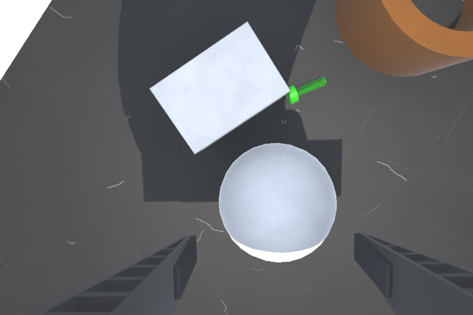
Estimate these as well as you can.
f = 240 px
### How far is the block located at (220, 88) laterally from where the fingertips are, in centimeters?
2.7 cm to the left

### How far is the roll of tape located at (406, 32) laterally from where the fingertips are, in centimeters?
6.6 cm to the right

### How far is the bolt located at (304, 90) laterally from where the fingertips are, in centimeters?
2.4 cm to the right

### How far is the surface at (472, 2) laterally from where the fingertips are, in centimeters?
13.3 cm to the right

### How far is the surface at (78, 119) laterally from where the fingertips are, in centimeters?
13.0 cm to the left

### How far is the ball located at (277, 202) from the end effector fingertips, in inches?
approx. 0.8 in

